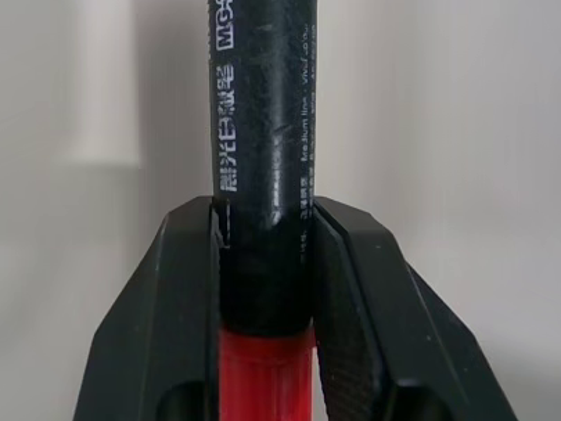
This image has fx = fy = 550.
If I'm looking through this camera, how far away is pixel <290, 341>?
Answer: Around 94 mm.
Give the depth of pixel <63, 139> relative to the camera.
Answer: Around 128 mm.
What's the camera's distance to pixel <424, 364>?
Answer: Around 65 mm.
